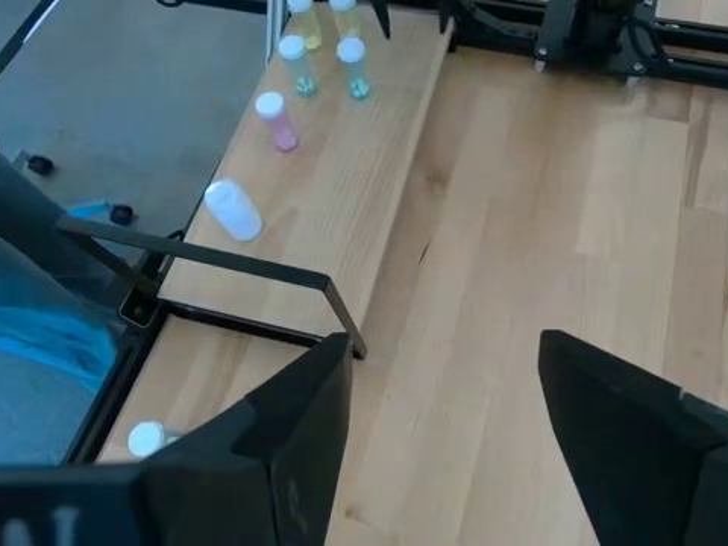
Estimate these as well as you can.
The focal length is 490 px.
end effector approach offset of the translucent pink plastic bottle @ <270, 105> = 39 cm
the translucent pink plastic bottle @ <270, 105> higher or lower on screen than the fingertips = higher
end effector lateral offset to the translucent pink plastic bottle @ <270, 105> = 14 cm to the left
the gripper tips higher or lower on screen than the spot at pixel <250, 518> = higher
